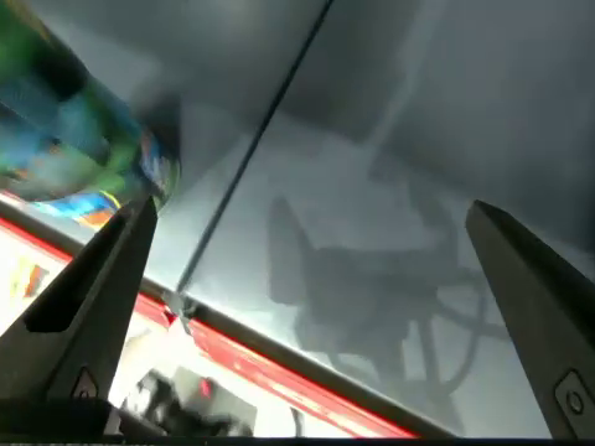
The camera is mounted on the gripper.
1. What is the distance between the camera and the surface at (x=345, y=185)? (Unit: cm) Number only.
23.5
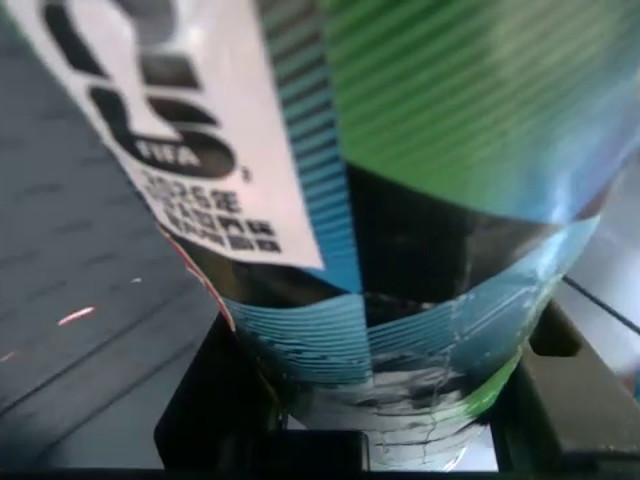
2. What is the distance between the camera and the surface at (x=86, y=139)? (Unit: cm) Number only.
17.4
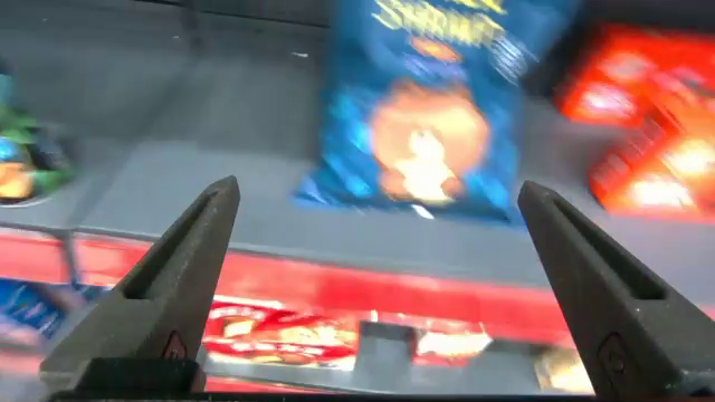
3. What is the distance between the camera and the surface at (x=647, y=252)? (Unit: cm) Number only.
32.1
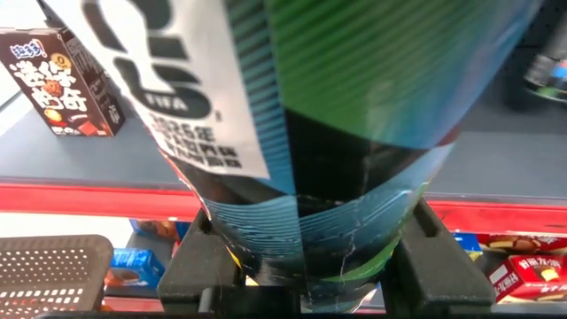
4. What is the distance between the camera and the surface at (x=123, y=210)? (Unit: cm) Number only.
36.5
